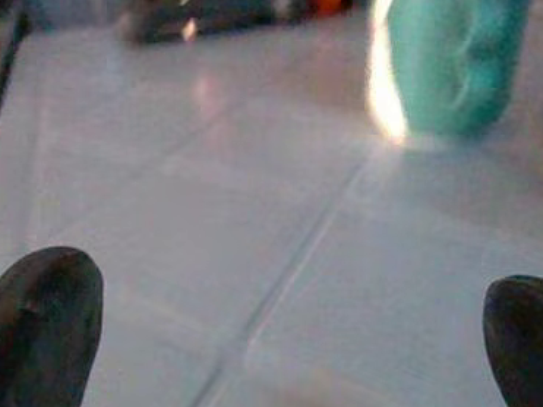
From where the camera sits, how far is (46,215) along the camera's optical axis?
0.877ft

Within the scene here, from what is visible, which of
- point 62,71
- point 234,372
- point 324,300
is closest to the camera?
point 234,372

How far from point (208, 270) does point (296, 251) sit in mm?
35

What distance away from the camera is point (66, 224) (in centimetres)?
25.9

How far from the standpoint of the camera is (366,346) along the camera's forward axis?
18.1cm

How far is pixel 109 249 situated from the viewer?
0.779 feet

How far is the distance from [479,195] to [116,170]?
0.589 feet

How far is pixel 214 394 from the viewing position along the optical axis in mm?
164

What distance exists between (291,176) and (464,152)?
0.300ft

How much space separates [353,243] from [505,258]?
57 millimetres

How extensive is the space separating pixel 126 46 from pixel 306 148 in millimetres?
328

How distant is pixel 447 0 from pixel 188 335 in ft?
0.630

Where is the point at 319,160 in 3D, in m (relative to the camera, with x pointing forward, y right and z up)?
(0.310, 0.024, 0.022)

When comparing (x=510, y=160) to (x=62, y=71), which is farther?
(x=62, y=71)

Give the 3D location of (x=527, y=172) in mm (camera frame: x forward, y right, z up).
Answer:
(288, 122, 15)

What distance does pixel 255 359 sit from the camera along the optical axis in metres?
0.177

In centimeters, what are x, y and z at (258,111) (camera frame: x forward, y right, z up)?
(38.5, -0.9, 5.8)

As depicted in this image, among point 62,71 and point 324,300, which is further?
point 62,71

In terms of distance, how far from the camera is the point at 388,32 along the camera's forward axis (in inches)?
12.05

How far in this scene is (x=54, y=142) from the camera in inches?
13.86

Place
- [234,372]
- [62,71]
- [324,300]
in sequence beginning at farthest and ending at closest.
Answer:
[62,71] → [324,300] → [234,372]

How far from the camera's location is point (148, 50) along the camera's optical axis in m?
0.560

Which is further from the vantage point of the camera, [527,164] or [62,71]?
[62,71]
